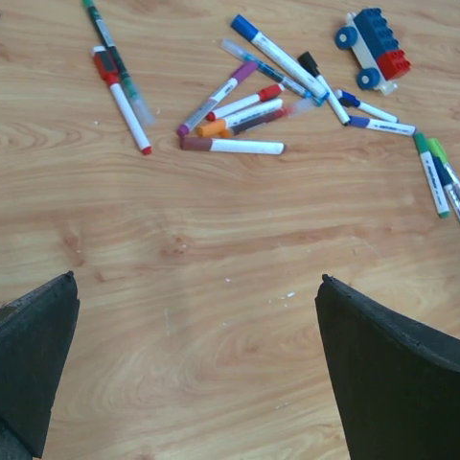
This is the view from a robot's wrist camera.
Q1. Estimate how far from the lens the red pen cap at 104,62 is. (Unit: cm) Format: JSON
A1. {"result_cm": 37.6}

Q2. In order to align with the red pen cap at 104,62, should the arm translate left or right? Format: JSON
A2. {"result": "left"}

